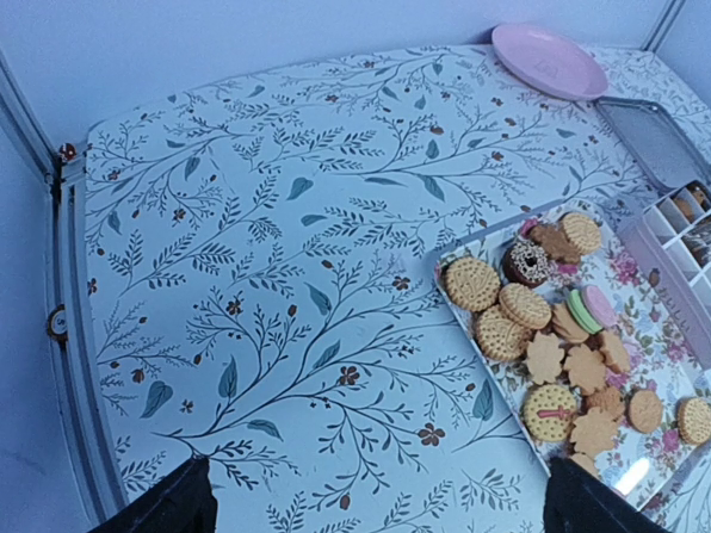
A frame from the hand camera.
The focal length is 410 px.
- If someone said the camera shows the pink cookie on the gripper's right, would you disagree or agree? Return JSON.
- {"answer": "agree"}
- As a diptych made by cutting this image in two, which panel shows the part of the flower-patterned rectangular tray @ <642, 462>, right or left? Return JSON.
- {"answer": "right"}
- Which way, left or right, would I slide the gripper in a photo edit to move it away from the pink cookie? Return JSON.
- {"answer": "left"}
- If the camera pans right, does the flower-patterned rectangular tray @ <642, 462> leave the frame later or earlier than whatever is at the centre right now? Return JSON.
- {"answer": "later"}
